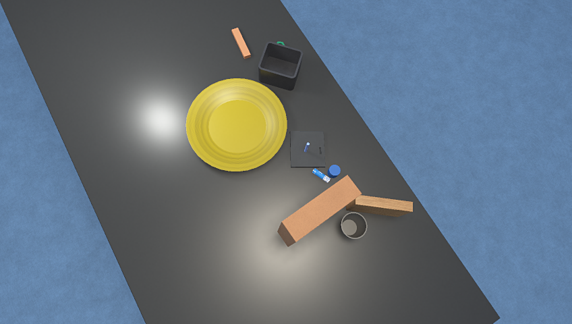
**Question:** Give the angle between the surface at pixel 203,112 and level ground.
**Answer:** 20 deg

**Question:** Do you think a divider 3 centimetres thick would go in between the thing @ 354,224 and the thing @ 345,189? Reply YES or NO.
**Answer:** NO

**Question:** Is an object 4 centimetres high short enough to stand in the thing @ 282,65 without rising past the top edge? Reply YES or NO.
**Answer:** YES

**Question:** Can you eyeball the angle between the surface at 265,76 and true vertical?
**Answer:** 0 deg

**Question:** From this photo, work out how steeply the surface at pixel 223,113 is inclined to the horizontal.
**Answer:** 0 deg

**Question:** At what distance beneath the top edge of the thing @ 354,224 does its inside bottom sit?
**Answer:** 5 centimetres

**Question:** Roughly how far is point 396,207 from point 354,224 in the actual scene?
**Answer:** 13 centimetres

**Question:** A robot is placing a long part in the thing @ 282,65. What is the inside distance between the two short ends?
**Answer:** 10 centimetres

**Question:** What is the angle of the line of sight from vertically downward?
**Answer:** 17 deg

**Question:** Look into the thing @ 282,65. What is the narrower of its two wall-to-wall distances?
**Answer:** 8 centimetres

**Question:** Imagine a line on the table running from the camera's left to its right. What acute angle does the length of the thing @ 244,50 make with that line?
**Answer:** 66 deg

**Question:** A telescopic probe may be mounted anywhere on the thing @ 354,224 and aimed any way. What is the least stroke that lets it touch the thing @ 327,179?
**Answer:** 10 centimetres

